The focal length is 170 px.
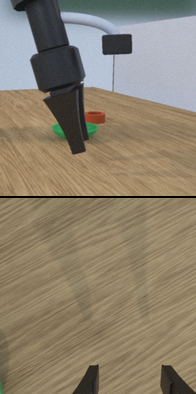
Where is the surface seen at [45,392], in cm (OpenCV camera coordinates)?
(-4.5, 8.4, 14.7)

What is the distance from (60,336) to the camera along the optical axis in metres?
0.151

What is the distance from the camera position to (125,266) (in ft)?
0.493

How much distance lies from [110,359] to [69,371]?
0.037 m

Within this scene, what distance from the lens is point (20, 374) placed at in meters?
0.151

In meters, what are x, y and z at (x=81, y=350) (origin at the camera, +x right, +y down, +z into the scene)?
(-0.014, 0.048, 0.147)

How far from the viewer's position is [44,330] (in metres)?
0.153

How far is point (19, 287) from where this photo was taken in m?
0.160

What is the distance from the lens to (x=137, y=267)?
14.9 centimetres

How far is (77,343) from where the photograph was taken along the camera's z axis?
0.148 m

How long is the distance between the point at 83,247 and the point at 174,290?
92 millimetres

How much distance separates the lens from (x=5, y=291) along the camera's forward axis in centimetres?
16.1

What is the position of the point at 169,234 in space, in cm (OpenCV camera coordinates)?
(6.6, -5.7, 14.9)

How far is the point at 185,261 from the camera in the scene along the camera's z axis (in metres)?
0.144
